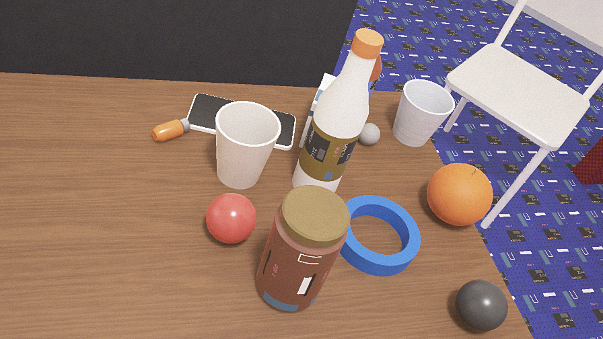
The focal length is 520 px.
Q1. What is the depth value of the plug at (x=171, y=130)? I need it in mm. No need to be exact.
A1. Around 673 millimeters.

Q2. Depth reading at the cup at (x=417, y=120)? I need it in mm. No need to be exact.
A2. Around 746 millimeters.

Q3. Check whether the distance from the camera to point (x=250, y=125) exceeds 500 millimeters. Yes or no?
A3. Yes.

